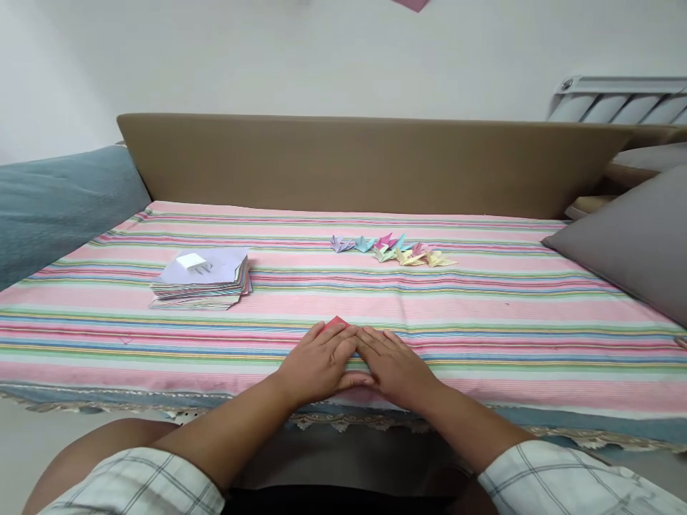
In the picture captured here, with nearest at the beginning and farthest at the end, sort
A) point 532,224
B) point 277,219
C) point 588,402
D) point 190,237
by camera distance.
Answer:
point 588,402 → point 190,237 → point 277,219 → point 532,224

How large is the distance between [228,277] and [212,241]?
0.299m

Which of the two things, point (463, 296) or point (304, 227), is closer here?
point (463, 296)

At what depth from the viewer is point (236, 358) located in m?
0.324

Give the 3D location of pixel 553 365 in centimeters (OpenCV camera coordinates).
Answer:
(30.8, 21.1, 36.8)

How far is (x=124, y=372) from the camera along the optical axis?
30.5 centimetres

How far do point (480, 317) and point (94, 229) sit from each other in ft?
3.164

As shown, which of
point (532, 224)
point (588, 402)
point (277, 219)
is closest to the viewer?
point (588, 402)

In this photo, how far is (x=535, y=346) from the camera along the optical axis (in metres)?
0.391

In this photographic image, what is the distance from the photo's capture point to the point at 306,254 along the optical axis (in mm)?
579

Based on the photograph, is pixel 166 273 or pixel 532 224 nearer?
pixel 166 273

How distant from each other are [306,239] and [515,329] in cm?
50.9

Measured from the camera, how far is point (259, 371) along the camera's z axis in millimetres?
318

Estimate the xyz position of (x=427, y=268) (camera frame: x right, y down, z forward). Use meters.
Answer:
(0.193, 0.034, 0.554)

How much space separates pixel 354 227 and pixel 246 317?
1.548 feet

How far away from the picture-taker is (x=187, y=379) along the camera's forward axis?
31.0 centimetres

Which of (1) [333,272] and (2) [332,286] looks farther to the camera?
(1) [333,272]

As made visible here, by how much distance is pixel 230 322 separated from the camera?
0.373 m

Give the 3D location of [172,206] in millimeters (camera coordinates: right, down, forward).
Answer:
(-606, -239, 755)

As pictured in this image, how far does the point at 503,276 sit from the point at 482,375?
30.6 cm

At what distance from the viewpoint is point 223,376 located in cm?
31.2

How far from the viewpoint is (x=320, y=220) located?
0.729 meters

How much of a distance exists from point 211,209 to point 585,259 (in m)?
1.054
